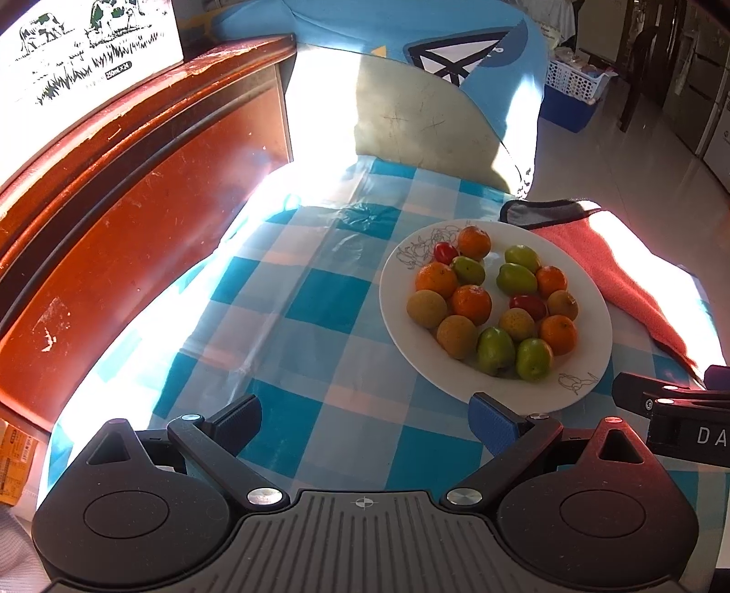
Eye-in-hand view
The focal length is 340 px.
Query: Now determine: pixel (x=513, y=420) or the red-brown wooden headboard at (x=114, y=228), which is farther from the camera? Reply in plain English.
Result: Of pixel (x=513, y=420) and the red-brown wooden headboard at (x=114, y=228), the one sitting further away is the red-brown wooden headboard at (x=114, y=228).
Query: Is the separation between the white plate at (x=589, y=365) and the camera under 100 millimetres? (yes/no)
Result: no
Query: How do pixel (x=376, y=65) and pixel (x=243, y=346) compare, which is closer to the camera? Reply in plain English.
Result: Out of pixel (x=376, y=65) and pixel (x=243, y=346), closest to the camera is pixel (x=243, y=346).
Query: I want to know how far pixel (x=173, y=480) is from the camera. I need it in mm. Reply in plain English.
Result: From the lens, pixel (x=173, y=480) is about 61 millimetres away.
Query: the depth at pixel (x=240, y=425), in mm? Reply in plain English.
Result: The camera is separated from pixel (x=240, y=425) by 116 millimetres.
